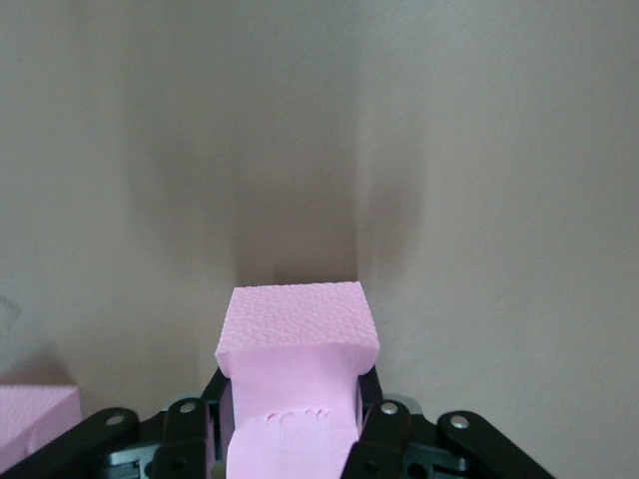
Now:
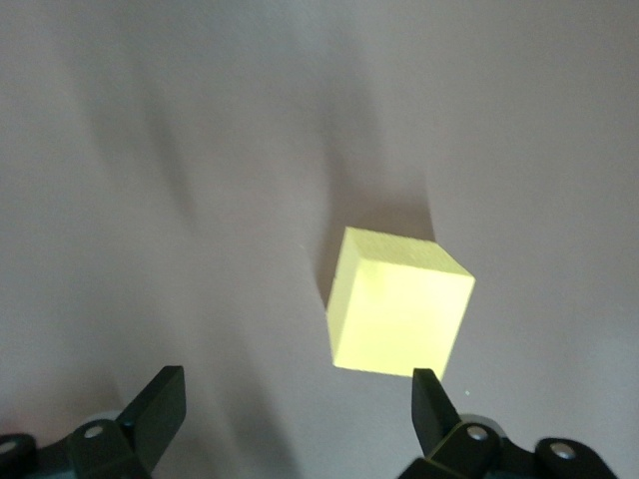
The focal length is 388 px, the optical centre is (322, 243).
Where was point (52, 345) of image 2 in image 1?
[385, 294]
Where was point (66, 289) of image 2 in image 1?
[442, 224]
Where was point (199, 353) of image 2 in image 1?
[567, 356]
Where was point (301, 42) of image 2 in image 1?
out of view
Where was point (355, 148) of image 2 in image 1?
out of view
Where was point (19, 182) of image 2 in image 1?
[457, 69]
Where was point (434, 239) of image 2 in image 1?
out of view
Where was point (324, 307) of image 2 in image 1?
out of view
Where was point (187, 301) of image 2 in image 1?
[587, 282]
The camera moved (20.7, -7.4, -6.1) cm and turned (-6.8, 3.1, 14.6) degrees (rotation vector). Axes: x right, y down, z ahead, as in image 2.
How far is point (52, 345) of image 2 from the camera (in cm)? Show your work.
Match in image 1: (385, 294)
Lens distortion: small
Without the rotation = (385, 294) rotated by (6.8, -3.1, -14.6) degrees = (368, 233)
Shift in x = 368 - 52 = 316 px
Pixels from centre = 368 - 322 = 46 px
Depth = (focal length * move right - pixels from centre * move ahead) / shift = (388 * 20.7 - 46 * (-6.1)) / 316 = (8031.6 - (-280.6)) / 316 = 8312.2 / 316 = 26.3 cm
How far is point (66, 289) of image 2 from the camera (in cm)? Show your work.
Match in image 1: (442, 224)
Lens distortion: small
Without the rotation = (442, 224) rotated by (6.8, -3.1, -14.6) degrees = (407, 151)
Shift in x = 407 - 66 = 341 px
Pixels from centre = 407 - 322 = 85 px
Depth = (focal length * move right - pixels from centre * move ahead) / shift = (388 * 20.7 - 85 * (-6.1)) / 341 = (8031.6 - (-518.5)) / 341 = 8550.1 / 341 = 25.1 cm
